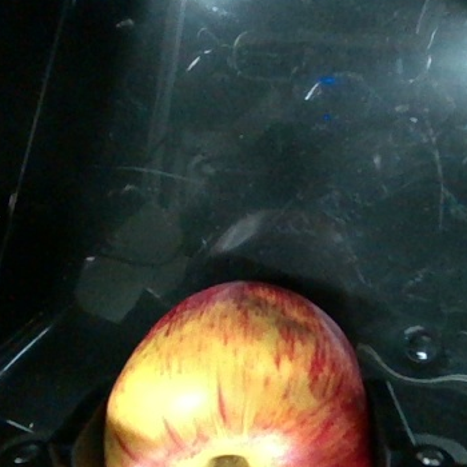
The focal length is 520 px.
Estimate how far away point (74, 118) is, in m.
0.168
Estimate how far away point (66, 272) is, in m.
0.187
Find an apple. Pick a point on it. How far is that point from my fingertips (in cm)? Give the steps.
Where the fingertips would meet: pixel (242, 416), depth ≈ 16.4 cm
Apple: pixel (236, 415), depth ≈ 11.5 cm
Forward = object depth − fingertip depth = 11.5 − 16.4 = -4.9 cm
Right of the fingertips ≈ 0.2 cm
Down from the fingertips ≈ -1.9 cm
Total distance = √(forward² + right² + down²) = √((-4.9)² + 0.2² + (-1.9)²) = 5.3 cm
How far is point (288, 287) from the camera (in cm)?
17.7
